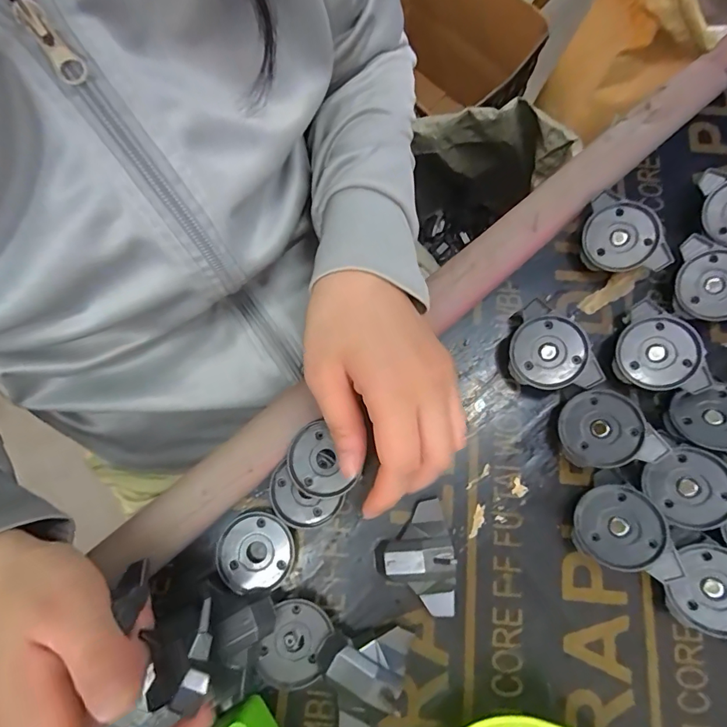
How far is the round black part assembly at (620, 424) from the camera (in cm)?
25.2
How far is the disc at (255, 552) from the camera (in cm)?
24.3
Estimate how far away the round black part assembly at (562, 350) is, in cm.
26.4
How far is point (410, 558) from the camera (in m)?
0.227
